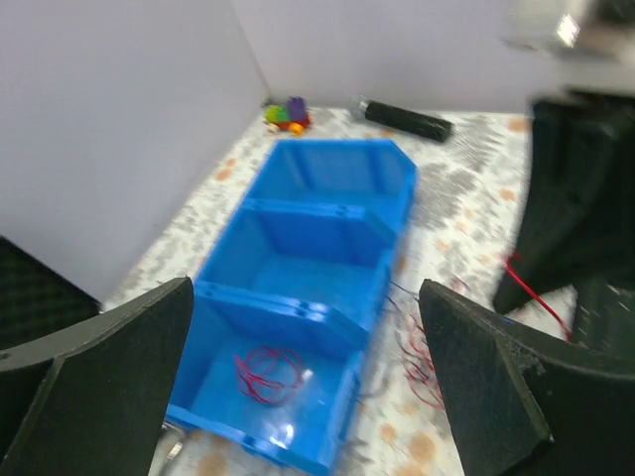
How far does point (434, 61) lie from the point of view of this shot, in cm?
75.2 cm
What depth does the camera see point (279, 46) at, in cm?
88.3 cm
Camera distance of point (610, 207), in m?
0.206 m
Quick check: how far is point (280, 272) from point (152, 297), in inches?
20.4 in
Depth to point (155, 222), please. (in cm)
78.9 cm
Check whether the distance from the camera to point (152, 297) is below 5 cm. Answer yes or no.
No
